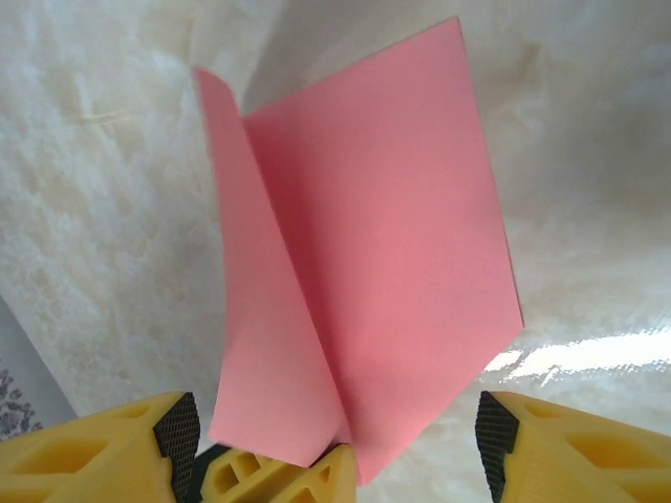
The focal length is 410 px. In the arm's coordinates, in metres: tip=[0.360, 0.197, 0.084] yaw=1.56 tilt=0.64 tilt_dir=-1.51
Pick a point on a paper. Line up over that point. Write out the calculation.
Paper: pixel (377, 230)
Going straight down, the gripper lands at: (460, 277)
Gap right in the picture ~ -0.033 m
Gap up in the picture ~ 0.010 m
Picture right, in the arm's axes = (cos(yaw), sin(yaw)) = (cos(1.56), sin(1.56)) = (0.011, 1.000)
Picture up, in the arm's axes = (-sin(yaw), cos(yaw)) = (-1.000, 0.011)
Move = gap right * picture right + gap up * picture up = -0.033 * (0.011, 1.000) + 0.010 * (-1.000, 0.011) = (-0.010, -0.033) m
Target = tip + move = (0.360, 0.197) + (-0.010, -0.033) = (0.350, 0.164) m
Distance to move = sqrt((-0.010)**2 + (-0.033)**2) = 0.034 m
Lined up before moving (within 0.02 m)? 0.034 >= 0.02, so no
